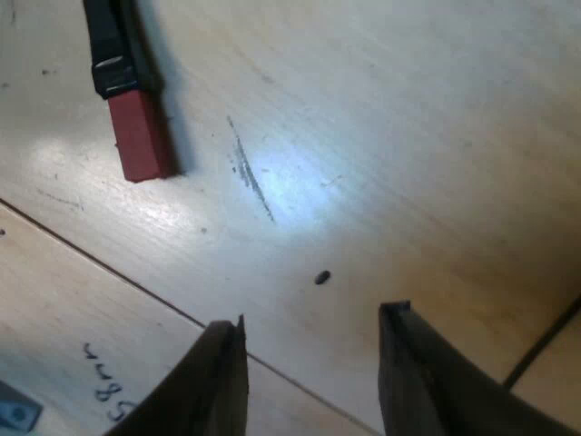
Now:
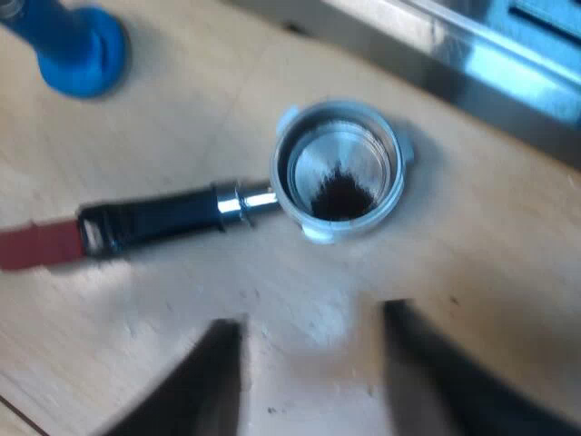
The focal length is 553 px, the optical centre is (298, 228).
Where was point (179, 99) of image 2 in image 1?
out of view
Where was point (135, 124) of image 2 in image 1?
out of view
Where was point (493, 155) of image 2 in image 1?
out of view
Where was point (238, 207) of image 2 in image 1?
out of view
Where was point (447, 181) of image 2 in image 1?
out of view
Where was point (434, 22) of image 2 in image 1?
out of view
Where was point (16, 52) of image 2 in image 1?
out of view
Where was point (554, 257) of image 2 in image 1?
out of view
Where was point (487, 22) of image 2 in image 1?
out of view
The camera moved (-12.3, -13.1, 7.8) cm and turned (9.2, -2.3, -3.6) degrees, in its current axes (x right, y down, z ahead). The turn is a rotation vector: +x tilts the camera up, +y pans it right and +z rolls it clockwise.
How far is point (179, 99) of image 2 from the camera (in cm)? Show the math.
In image 1: out of view, so can't triangulate
Depth by eye ≈ 29.8 cm
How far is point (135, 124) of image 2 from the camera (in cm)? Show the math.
In image 1: out of view, so can't triangulate
Depth by eye ≈ 30.1 cm
